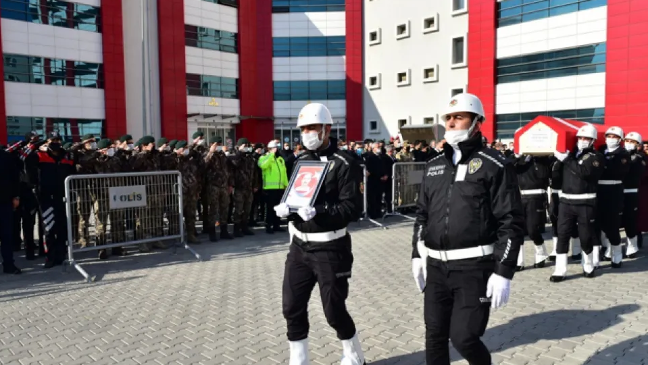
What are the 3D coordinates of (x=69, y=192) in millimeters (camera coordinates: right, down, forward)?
(-4091, 169, 8156)

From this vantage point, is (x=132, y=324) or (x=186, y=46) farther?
(x=186, y=46)

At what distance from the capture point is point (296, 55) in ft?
123

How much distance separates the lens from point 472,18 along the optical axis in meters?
31.0

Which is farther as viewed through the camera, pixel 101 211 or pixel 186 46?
pixel 186 46

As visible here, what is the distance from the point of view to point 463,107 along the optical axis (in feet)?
12.0

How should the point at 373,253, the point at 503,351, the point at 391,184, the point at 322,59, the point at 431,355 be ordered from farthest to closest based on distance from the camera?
1. the point at 322,59
2. the point at 391,184
3. the point at 373,253
4. the point at 503,351
5. the point at 431,355

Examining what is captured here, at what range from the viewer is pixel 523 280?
7.58m

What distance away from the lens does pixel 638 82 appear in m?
24.8

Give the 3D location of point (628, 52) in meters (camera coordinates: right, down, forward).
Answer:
(15.04, -6.42, 25.06)

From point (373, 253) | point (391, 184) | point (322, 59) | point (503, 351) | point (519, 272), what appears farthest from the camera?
point (322, 59)

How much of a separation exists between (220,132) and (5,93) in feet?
43.3

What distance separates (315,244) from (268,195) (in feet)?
27.0

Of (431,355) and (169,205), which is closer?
(431,355)

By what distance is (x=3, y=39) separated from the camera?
84.2 feet

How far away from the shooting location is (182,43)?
107 ft

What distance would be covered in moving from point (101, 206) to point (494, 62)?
27039mm

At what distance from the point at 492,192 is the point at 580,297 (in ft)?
13.7

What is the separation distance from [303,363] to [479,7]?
100 feet

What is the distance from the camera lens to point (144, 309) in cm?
633

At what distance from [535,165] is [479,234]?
528 cm

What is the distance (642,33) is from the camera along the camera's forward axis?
24530 mm

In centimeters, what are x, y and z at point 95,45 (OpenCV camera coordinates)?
(-1301, -779, 2898)
